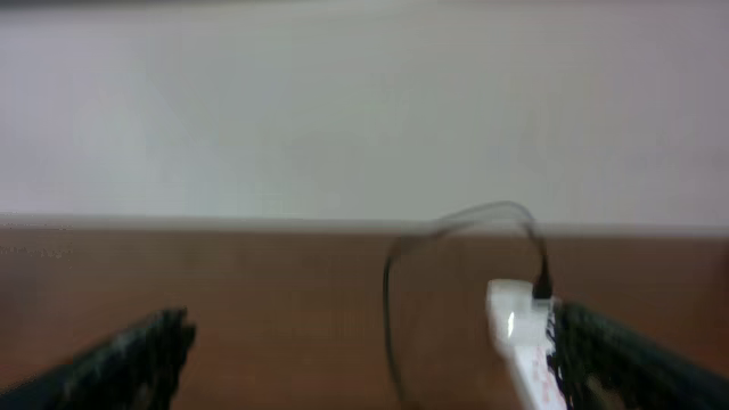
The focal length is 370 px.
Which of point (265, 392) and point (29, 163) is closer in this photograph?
point (265, 392)

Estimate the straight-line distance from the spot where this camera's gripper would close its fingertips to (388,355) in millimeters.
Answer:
309

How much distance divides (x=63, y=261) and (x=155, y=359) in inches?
26.00

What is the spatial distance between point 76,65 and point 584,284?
83.0 cm

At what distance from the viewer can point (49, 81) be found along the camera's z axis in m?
0.61

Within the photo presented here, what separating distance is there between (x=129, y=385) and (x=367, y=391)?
302mm

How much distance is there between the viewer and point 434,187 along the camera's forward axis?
0.62 metres

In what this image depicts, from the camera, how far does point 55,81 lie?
0.61 metres

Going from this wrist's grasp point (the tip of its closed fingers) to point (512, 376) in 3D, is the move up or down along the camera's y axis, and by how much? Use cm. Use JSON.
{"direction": "down", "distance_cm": 12.9}

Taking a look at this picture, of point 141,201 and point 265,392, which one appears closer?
point 265,392

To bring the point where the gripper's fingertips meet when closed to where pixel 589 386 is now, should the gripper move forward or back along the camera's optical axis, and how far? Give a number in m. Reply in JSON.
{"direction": "back", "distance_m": 0.018}

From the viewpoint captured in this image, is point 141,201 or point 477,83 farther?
point 141,201

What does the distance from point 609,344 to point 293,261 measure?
51.4 centimetres

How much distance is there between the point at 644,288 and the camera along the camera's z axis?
1.513 feet

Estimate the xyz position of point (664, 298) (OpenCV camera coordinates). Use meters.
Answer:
(0.366, 0.116, 0.441)

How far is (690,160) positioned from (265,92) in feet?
2.21

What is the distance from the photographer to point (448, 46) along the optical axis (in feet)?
1.77

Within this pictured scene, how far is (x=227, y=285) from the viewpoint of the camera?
1.656ft

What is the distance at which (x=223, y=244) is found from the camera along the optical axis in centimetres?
61.5

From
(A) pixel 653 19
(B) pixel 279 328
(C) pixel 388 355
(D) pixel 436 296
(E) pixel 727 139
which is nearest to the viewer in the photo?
(C) pixel 388 355

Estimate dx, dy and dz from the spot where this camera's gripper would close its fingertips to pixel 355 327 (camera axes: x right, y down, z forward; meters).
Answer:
(-0.006, 0.106, 0.323)

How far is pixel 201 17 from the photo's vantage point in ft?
1.82

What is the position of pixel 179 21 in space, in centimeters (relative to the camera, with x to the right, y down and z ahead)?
(-27.6, -27.7, 55.8)

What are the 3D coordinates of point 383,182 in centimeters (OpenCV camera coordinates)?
(3.8, -3.4, 62.6)

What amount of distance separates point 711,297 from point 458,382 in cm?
34.7

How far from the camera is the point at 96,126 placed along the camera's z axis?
63.0 centimetres

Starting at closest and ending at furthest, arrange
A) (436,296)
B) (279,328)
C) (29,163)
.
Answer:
1. (279,328)
2. (436,296)
3. (29,163)
